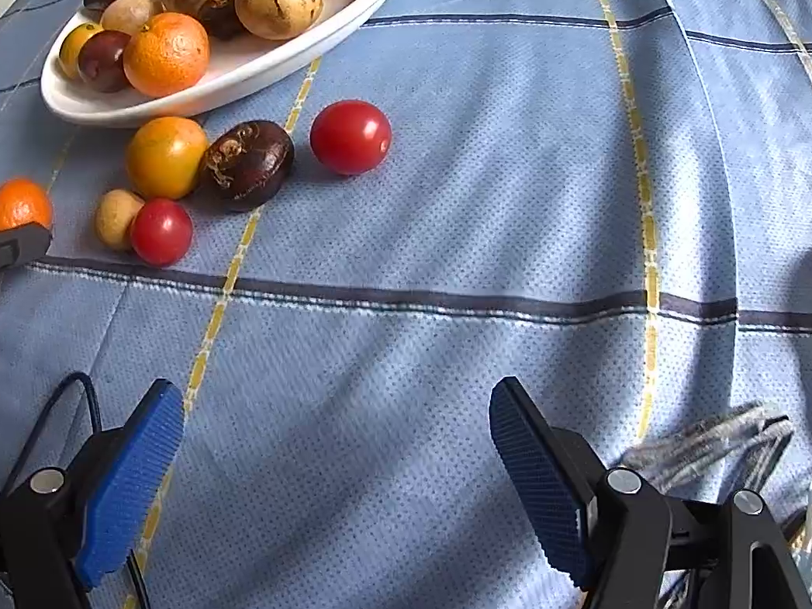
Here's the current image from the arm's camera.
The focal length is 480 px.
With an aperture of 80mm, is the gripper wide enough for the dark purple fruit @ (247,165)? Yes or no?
yes
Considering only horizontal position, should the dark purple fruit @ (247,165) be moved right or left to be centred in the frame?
right
